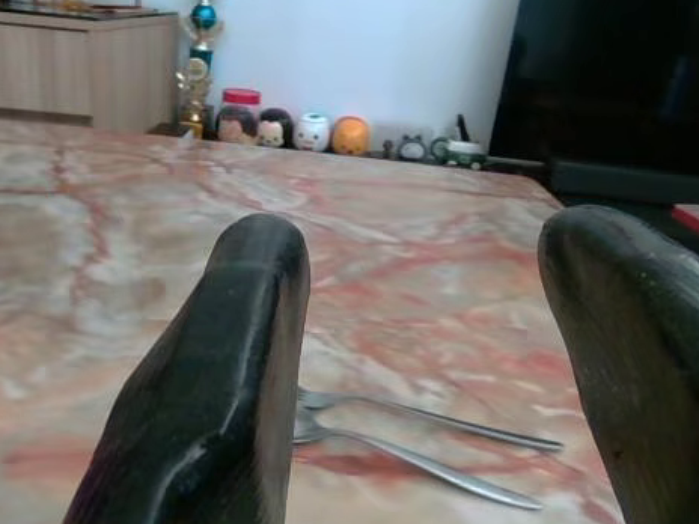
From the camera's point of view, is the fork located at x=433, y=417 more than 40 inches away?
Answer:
no
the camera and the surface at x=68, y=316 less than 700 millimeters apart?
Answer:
yes
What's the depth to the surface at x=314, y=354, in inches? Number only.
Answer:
17.9
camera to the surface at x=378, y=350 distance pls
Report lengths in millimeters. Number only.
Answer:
470
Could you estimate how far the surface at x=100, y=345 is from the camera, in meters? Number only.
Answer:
0.431
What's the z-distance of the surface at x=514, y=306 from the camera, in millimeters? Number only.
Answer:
571
